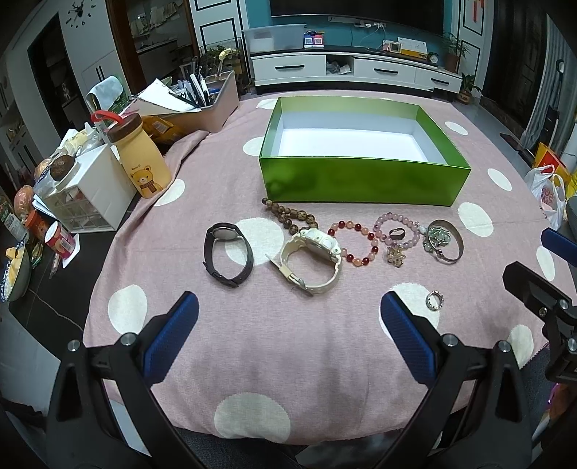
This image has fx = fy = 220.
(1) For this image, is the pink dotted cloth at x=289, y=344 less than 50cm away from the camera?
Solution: yes
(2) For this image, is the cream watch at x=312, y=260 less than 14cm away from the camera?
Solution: no
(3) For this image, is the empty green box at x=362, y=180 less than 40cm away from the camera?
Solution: yes
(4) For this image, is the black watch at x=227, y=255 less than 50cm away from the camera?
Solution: yes
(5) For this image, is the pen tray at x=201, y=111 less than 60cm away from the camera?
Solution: yes
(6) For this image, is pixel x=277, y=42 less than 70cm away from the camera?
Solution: no
